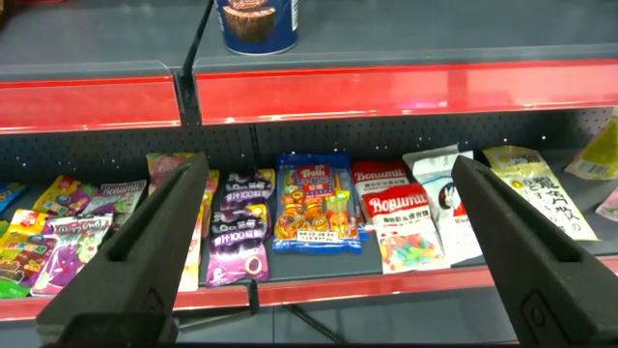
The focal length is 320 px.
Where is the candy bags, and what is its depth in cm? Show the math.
Pixel: (311, 202)
Edge pixels: (277, 202), (354, 202)
Size in the image = 354 - 277 = 77 px
Actual size ≈ 15.1 cm
Depth = focal length × actual size / size in the image = 320 × 15.1 / 77 = 62.8 cm
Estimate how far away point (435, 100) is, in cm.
26.5
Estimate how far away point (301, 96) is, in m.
0.257
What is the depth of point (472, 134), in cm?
72.1
